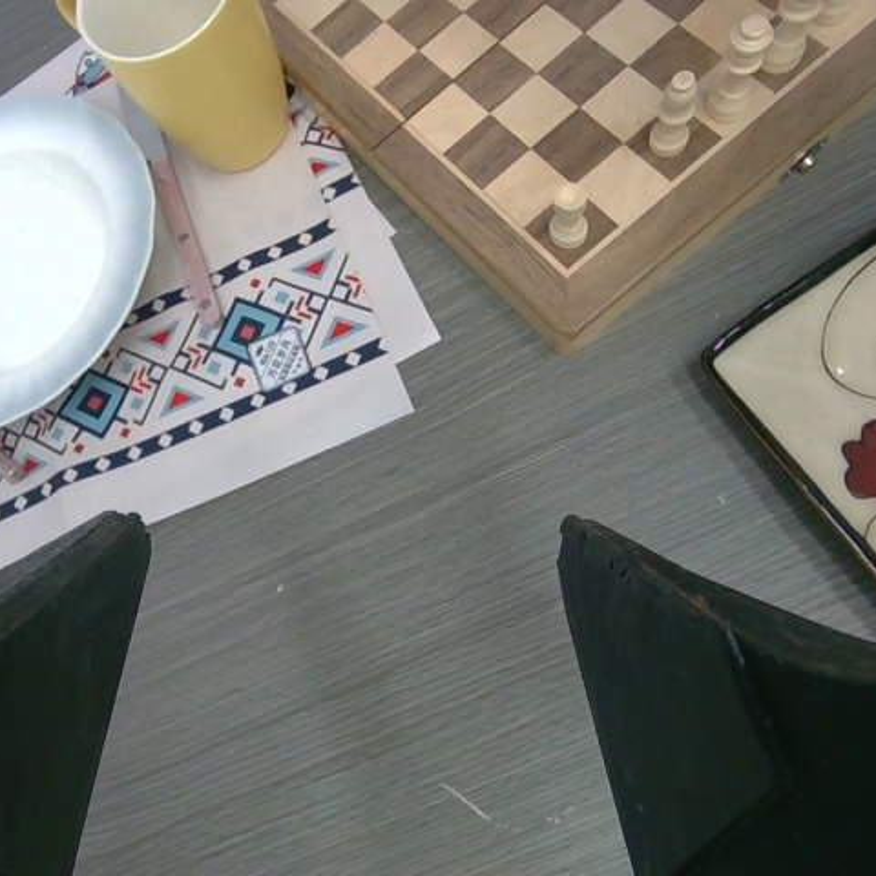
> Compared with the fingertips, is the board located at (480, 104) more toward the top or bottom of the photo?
top
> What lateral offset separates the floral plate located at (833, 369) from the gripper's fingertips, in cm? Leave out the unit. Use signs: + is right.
+19.9
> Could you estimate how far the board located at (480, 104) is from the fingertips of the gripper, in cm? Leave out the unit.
28.4
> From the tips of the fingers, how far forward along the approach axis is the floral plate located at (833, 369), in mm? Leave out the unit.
129
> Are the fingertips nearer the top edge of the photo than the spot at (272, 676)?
yes
